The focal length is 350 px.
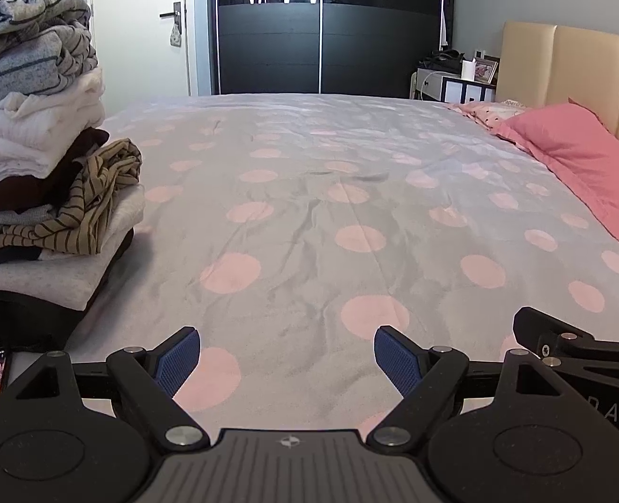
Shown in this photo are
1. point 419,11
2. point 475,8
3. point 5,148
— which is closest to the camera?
point 5,148

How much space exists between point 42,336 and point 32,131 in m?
0.196

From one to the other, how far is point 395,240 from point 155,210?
377 millimetres

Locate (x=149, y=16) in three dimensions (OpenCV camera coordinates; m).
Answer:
(-1.109, -1.667, 1.919)

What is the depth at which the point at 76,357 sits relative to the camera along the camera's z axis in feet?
0.934

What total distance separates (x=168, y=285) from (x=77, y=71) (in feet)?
0.837

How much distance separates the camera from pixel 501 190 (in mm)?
678

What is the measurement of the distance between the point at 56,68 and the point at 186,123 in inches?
36.38

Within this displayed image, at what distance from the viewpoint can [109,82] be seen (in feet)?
7.081

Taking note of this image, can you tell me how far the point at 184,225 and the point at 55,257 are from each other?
0.778 feet

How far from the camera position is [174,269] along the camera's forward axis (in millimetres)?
409

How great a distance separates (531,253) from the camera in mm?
478

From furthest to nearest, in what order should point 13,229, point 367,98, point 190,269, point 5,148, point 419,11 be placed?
point 419,11 → point 367,98 → point 190,269 → point 13,229 → point 5,148

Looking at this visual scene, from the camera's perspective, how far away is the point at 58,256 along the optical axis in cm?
27.3

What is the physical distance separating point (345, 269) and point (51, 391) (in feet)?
1.218

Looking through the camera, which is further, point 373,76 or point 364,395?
point 373,76

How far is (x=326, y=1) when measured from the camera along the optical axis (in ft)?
6.642

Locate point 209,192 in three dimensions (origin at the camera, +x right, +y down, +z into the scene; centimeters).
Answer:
(-17.3, -10.3, 59.4)

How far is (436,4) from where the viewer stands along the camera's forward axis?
2022 mm

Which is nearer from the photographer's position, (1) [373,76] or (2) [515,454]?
(2) [515,454]

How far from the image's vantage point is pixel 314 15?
6.836ft

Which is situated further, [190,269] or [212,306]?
[190,269]

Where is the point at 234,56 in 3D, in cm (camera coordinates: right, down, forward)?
(-51.9, -139.1, 222.2)
